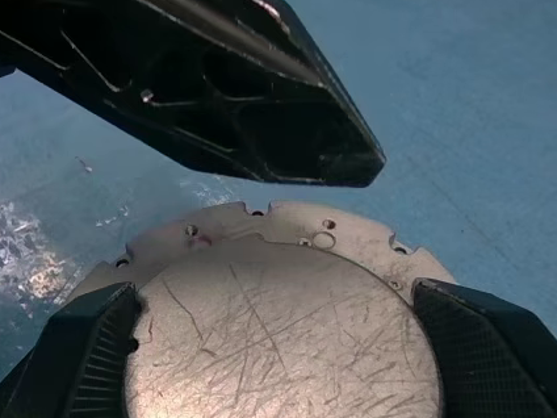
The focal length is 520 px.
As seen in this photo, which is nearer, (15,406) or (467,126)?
(15,406)

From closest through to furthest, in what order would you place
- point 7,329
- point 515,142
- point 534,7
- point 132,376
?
point 132,376 < point 7,329 < point 515,142 < point 534,7

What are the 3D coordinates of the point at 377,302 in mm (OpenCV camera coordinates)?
(18, 17, 96)

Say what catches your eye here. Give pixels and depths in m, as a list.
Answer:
- lid [273,387]: 0.083 m

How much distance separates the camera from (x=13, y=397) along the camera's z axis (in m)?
0.06

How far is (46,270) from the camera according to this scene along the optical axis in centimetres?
15.5

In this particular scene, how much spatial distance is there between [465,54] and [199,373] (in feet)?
0.79

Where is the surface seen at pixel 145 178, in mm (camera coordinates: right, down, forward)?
(-49, -11, 187)

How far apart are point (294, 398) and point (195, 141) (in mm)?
47

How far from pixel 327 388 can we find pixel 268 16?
5.8 cm

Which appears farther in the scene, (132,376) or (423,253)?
(423,253)

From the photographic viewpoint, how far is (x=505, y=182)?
0.699 ft

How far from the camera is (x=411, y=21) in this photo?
29.1 cm

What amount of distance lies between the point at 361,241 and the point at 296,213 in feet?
0.05

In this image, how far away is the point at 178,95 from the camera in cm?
8.1

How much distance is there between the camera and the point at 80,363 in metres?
0.07

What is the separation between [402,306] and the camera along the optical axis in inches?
3.75

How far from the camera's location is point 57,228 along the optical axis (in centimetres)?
16.6
